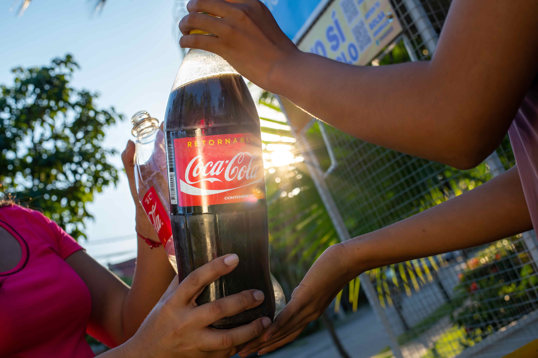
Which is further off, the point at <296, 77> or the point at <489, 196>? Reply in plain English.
The point at <489, 196> is further away.
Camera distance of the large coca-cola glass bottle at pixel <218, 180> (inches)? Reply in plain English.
Estimated at 22 inches.
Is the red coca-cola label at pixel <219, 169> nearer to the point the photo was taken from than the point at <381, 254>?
Yes
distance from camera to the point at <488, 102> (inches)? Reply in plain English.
The point at <488, 102> sits about 18 inches away.
